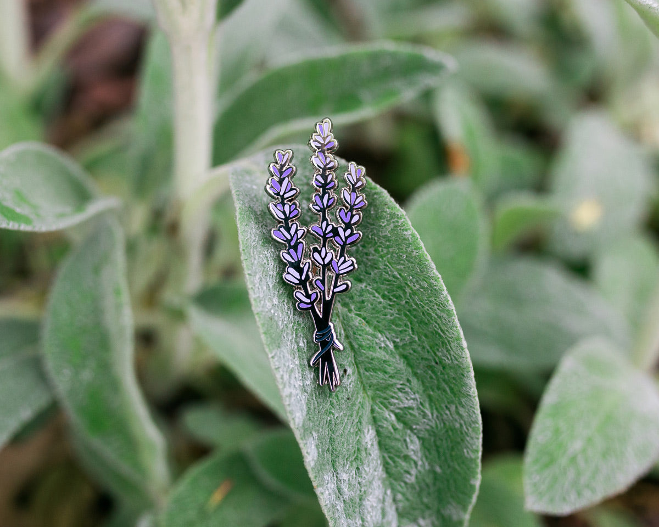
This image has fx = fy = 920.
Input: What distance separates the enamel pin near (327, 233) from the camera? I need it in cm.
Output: 15.2 cm.
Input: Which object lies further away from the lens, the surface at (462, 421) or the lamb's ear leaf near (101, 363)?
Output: The lamb's ear leaf near (101, 363).
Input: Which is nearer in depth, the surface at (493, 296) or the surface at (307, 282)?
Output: The surface at (307, 282).
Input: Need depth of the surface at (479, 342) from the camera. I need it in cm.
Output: 21.0 cm.
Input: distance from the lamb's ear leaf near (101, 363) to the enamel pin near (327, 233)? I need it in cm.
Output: 6.1 cm.
